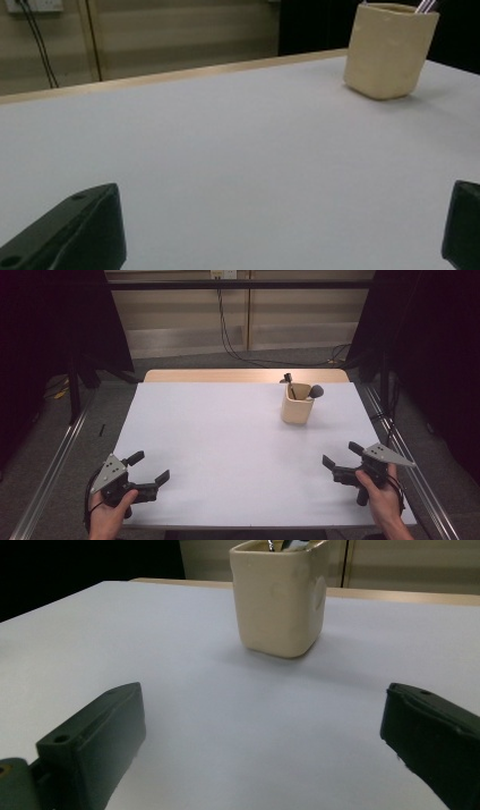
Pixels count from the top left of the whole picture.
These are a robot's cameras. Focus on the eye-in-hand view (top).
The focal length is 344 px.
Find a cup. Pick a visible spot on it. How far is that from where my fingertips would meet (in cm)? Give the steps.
Where the fingertips would meet: at (279, 196), depth ≈ 11.4 cm
Cup: at (391, 50), depth ≈ 41.6 cm
Forward = object depth − fingertip depth = 41.6 − 11.4 = 30.2 cm
Right of the fingertips ≈ 16.2 cm
Down from the fingertips ≈ -15.9 cm
Distance = √(forward² + right² + down²) = √(30.2² + 16.2² + (-15.9)²) = 37.8 cm
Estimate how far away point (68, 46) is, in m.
1.300
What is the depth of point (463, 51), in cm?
95.0
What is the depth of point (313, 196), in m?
0.271
